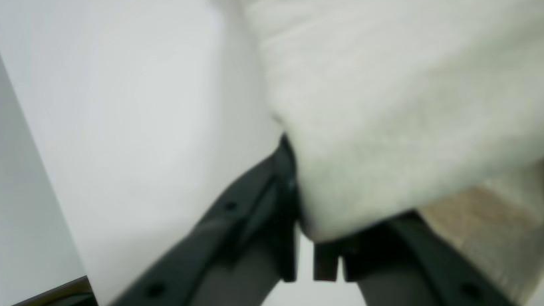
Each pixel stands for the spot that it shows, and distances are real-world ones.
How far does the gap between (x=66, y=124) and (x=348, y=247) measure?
32.9 cm

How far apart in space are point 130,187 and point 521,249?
0.281 m

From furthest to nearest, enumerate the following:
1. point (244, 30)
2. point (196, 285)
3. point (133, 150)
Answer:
point (133, 150), point (244, 30), point (196, 285)

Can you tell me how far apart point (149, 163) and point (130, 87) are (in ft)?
0.196

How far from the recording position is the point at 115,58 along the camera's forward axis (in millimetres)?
302

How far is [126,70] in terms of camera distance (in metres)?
0.297

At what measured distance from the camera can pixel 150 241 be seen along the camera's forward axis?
0.307 metres

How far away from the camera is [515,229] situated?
13.9cm

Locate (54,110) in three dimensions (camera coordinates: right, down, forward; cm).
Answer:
(-19.6, -3.8, 35.9)

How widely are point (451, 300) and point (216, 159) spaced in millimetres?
215

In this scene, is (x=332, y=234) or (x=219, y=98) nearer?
(x=332, y=234)

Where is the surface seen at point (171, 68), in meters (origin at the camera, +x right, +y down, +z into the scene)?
(-0.069, -0.059, 0.269)

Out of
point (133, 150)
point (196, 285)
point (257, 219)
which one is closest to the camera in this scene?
point (196, 285)

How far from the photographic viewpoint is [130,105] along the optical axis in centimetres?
30.0

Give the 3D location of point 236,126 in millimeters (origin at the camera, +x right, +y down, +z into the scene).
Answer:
(-22, -17, 244)

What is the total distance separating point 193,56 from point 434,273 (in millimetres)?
226

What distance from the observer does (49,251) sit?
0.508 meters

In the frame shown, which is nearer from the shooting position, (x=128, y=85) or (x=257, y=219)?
(x=257, y=219)

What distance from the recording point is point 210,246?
0.240ft

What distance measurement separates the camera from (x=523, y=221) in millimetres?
137

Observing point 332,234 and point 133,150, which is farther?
point 133,150

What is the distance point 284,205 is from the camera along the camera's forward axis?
96 millimetres

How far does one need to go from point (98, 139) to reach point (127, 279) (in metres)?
0.123
